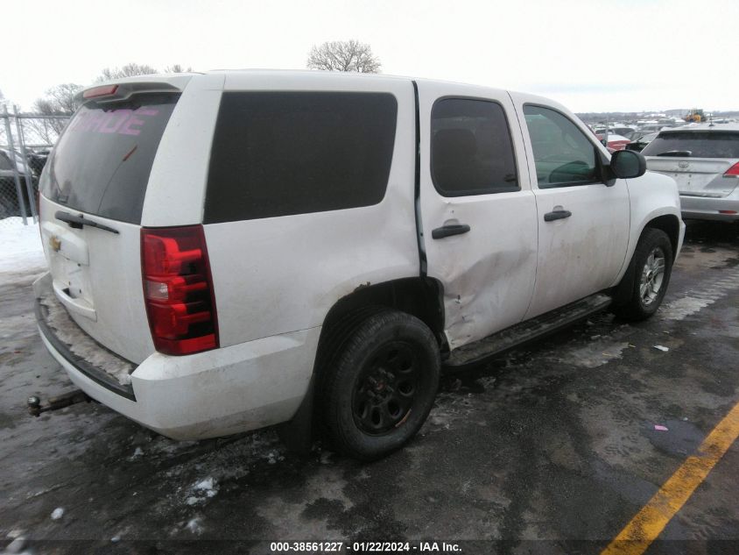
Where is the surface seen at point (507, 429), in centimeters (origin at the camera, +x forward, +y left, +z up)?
(307, -81, -89)

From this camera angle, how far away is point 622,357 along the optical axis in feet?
13.3

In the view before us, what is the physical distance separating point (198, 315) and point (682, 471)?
250cm

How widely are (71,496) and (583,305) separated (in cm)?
349

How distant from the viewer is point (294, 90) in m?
2.27

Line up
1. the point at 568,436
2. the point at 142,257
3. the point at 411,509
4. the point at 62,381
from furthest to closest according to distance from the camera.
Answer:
the point at 62,381 > the point at 568,436 > the point at 411,509 > the point at 142,257

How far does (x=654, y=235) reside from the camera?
4428 mm

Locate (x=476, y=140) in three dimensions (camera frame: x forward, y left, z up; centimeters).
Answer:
(305, -62, 79)

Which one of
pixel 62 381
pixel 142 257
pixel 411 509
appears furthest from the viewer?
pixel 62 381

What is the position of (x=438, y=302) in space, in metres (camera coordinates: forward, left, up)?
(2.89, -0.38, -0.14)

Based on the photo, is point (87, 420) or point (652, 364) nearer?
point (87, 420)

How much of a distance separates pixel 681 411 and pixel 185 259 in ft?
10.1

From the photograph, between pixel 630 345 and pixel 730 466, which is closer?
pixel 730 466

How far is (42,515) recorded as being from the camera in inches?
94.8

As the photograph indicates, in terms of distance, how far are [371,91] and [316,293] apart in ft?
3.38

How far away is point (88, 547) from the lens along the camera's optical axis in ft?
7.29

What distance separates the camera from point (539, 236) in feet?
10.8

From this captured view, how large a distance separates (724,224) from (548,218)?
840 centimetres

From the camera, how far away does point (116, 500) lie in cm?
250

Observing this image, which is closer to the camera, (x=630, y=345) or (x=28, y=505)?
(x=28, y=505)

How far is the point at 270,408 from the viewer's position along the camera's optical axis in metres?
2.29

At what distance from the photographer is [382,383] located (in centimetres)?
271

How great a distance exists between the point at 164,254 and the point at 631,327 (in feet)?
13.6
